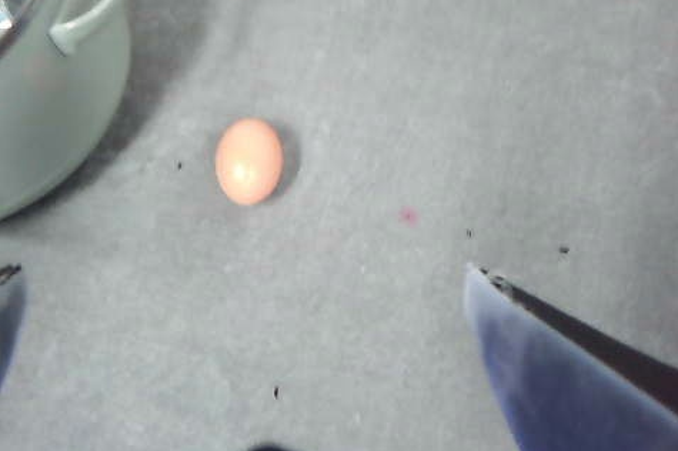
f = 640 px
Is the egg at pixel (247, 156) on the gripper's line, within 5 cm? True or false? False.
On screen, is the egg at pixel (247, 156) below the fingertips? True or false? False.
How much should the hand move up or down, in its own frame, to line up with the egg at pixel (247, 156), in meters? The gripper should go 0.069 m down.
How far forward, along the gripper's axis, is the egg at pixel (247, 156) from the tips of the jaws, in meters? About 0.252 m, forward only.
